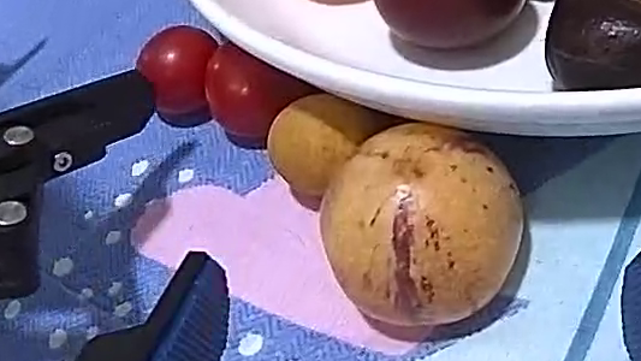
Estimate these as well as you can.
Question: Is the large speckled fruit at column 420, row 212 thinner than 7 centimetres in width?
(A) No (B) Yes
Answer: (B)

Question: To place the large speckled fruit at column 420, row 212 at the wrinkled dark fruit at column 619, row 22, would a person move it down or up in the picture?
(A) up (B) down
Answer: (A)

Question: Which direction, right or left, gets the wrinkled dark fruit at column 619, row 22 over to the large speckled fruit at column 420, row 212?
(A) left (B) right
Answer: (A)

